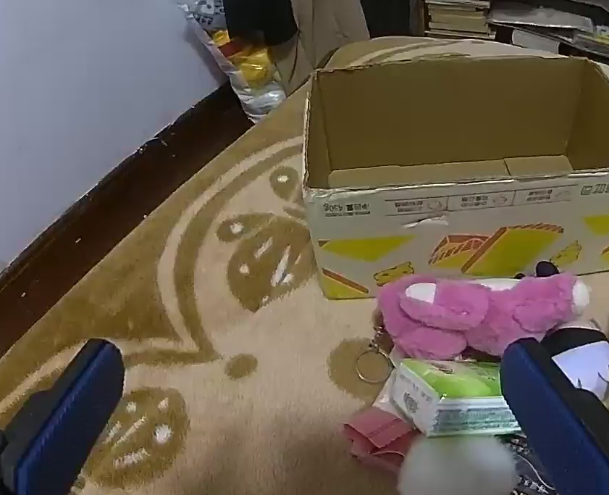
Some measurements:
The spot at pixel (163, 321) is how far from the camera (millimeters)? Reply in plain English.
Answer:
Around 344 mm.
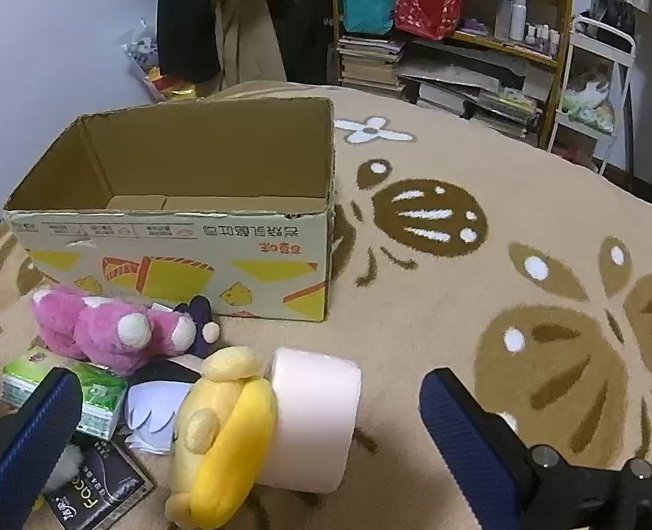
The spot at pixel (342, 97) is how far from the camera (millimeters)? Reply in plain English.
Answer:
Around 595 mm.
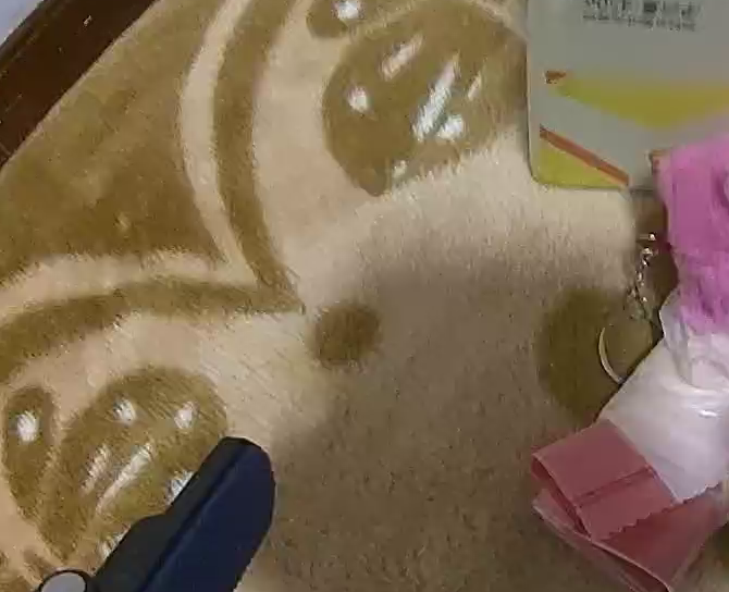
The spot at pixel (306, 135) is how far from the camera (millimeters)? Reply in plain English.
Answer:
Around 254 mm.
